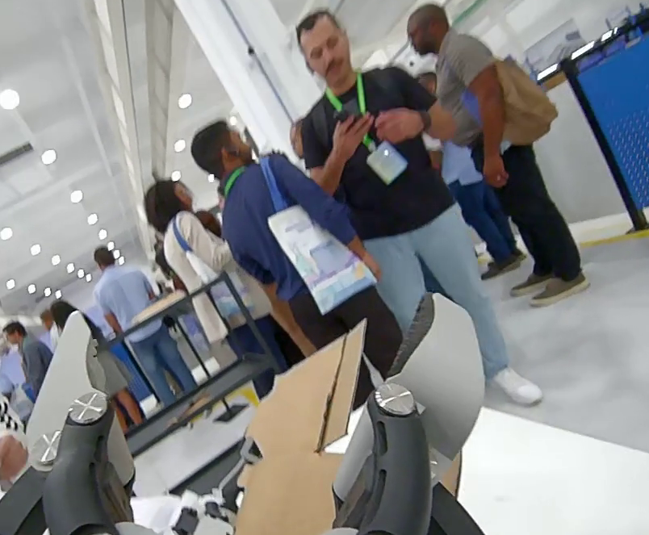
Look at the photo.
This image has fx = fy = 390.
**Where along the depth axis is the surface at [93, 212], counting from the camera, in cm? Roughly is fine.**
Approximately 552 centimetres

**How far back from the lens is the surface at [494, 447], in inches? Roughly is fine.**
Approximately 22 inches

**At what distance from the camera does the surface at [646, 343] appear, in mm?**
Approximately 1752 millimetres

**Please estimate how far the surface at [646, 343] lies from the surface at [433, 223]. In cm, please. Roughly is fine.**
Approximately 107 centimetres

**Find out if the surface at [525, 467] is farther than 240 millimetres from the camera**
Yes

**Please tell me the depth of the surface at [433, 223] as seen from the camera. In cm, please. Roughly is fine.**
Approximately 157 centimetres

